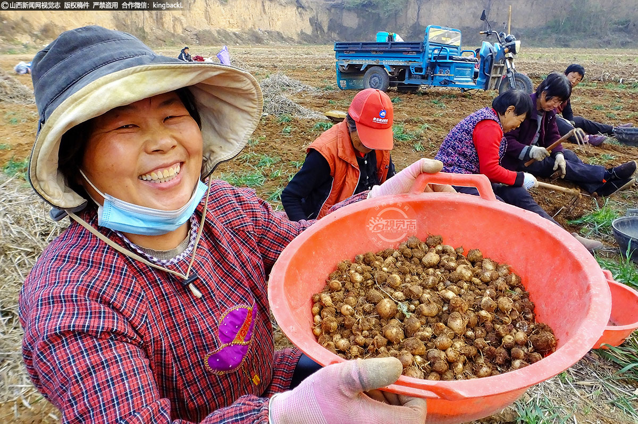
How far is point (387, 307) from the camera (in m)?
1.328
